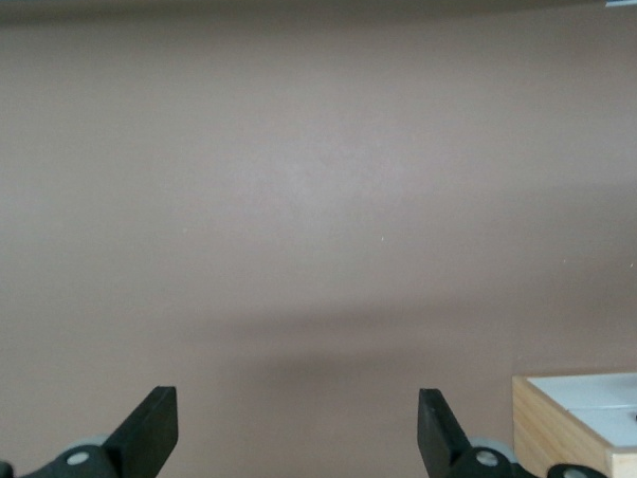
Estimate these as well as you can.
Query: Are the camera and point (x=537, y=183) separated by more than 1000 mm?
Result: no
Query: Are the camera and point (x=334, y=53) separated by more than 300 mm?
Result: yes
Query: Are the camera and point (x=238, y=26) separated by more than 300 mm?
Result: yes
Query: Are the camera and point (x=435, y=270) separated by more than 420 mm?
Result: yes
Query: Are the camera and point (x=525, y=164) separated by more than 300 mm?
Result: yes
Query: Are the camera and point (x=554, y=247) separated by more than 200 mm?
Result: yes
